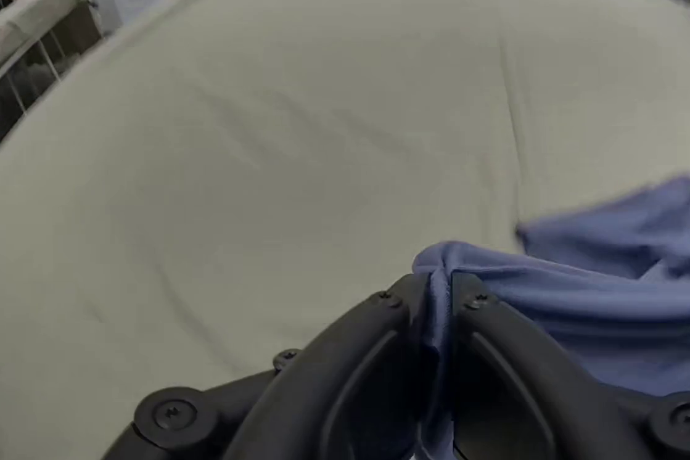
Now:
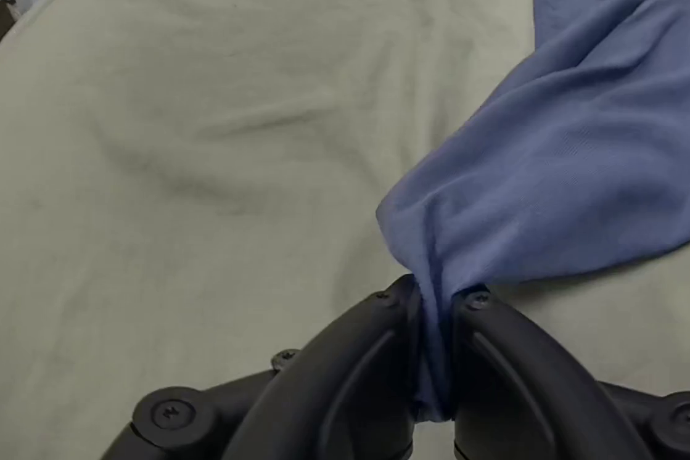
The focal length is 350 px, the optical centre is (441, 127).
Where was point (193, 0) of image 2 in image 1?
[255, 128]
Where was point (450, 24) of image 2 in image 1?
[506, 242]
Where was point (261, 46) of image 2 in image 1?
[314, 228]
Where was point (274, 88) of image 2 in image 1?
[321, 289]
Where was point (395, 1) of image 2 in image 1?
[456, 196]
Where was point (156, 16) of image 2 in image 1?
[216, 134]
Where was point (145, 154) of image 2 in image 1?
[194, 314]
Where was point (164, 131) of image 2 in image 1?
[213, 296]
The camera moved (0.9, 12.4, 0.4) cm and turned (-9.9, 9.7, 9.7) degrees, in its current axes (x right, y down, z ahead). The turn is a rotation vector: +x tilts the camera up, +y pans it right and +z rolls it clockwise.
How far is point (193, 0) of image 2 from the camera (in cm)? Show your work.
In image 1: (255, 128)
Lens distortion: too large to triangulate
Estimated depth ≈ 31.0 cm
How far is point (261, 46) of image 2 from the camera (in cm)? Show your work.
In image 1: (314, 228)
Lens distortion: too large to triangulate
Estimated depth ≈ 25.8 cm
